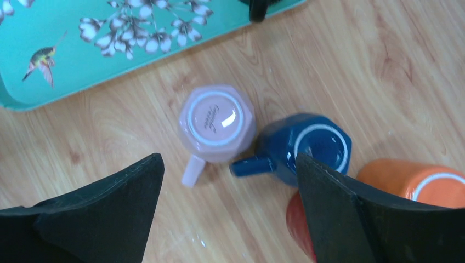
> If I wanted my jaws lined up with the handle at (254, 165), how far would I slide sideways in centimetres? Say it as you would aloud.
three centimetres to the right
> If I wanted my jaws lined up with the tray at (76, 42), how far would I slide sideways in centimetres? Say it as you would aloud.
twenty centimetres to the left
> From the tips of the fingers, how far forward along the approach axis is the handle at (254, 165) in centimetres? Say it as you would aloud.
four centimetres
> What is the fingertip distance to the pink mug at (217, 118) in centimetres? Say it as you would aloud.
six centimetres
